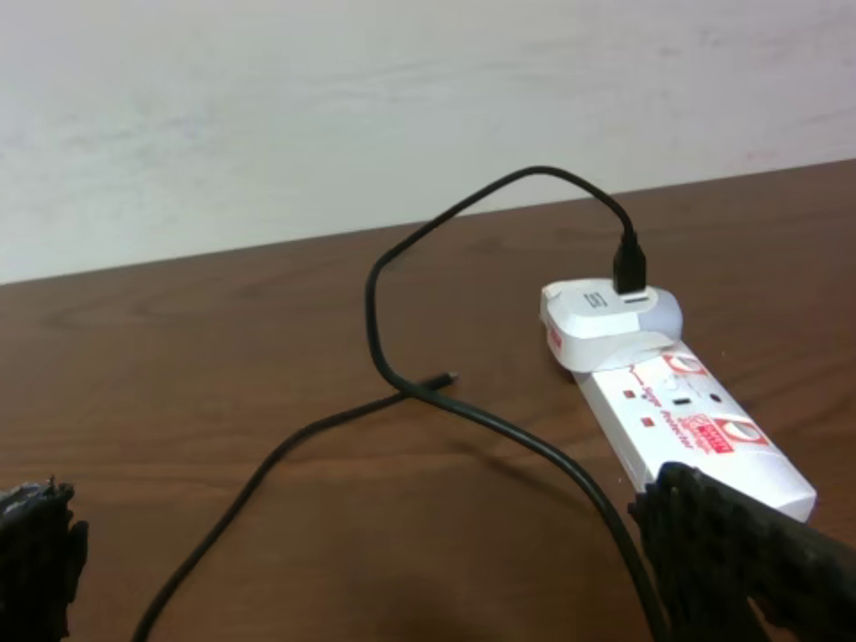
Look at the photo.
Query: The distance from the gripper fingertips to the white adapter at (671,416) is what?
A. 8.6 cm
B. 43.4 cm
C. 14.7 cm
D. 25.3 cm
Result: D
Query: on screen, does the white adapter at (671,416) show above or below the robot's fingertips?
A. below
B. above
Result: B
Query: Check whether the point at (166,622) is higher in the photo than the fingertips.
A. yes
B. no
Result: B
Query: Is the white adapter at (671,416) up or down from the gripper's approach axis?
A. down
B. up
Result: A
